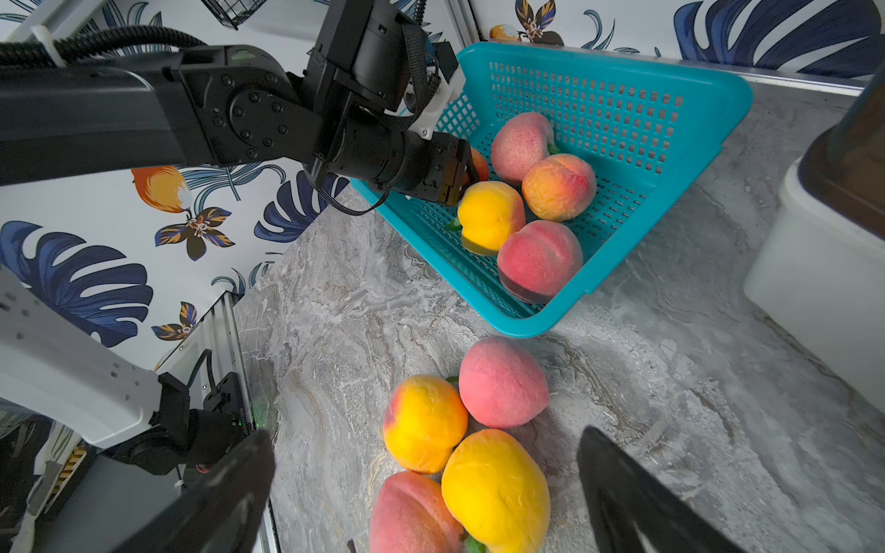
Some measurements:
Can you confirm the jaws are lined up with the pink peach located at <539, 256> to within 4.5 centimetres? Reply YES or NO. NO
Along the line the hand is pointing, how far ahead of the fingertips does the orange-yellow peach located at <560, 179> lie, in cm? The orange-yellow peach located at <560, 179> is 25.8 centimetres ahead.
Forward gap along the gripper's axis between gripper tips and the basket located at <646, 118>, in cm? Around 26.9 centimetres forward.
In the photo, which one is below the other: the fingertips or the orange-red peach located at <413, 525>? The orange-red peach located at <413, 525> appears below the fingertips in the photo.
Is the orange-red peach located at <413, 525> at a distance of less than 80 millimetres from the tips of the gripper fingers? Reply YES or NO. NO
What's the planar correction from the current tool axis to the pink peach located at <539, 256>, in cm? To center the pink peach located at <539, 256> on the tool axis, the gripper moves 9.8 centimetres to the right and 2.6 centimetres down.
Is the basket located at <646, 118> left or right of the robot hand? Going by the photo, right.
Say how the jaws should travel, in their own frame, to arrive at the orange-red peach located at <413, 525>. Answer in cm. The fingertips will meet the orange-red peach located at <413, 525> after a gripper-frame move of 1.3 centimetres to the left, 18.0 centimetres down and 6.8 centimetres forward.
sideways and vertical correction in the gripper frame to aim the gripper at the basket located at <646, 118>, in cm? The in-plane displacement from the gripper axis to the basket located at <646, 118> amounts to 20.9 centimetres to the right and 7.7 centimetres up.
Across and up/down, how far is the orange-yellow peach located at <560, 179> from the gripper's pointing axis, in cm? Aligning the claw with the orange-yellow peach located at <560, 179> in the tool frame takes 13.1 centimetres to the right and 2.5 centimetres up.
